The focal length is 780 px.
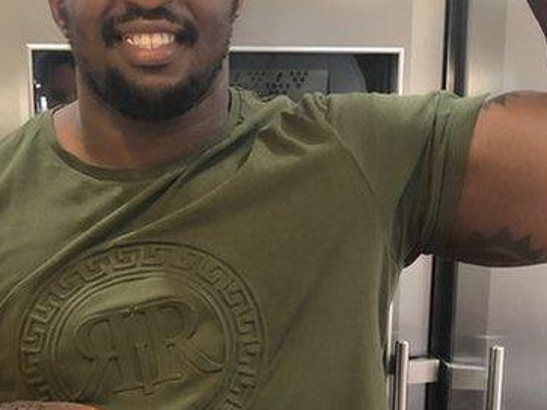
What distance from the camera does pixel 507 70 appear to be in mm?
1260

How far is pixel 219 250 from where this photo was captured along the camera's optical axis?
0.82m

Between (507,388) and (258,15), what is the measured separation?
736 mm

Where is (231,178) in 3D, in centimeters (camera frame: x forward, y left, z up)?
(84, 5, 3)

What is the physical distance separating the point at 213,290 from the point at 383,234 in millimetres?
193

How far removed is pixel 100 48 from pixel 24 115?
372mm

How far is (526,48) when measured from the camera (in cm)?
126

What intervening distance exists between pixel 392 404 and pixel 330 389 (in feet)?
1.78

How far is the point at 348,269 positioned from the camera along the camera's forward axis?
840 mm

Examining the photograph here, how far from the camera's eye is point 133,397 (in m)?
0.82

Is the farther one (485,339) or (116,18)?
(485,339)

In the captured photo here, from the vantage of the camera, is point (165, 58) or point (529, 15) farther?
point (529, 15)

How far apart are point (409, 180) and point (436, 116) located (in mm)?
75

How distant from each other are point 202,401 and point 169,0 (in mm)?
414

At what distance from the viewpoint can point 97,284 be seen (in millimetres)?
811

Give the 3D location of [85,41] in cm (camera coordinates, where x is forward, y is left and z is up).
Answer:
(84, 20, 18)

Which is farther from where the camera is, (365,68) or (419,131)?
(365,68)

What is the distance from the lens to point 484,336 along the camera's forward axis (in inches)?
51.9

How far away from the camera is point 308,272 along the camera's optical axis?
32.8 inches

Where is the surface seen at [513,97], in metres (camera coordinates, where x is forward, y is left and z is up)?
(0.86, -0.26, 0.12)

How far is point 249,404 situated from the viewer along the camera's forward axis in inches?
31.9
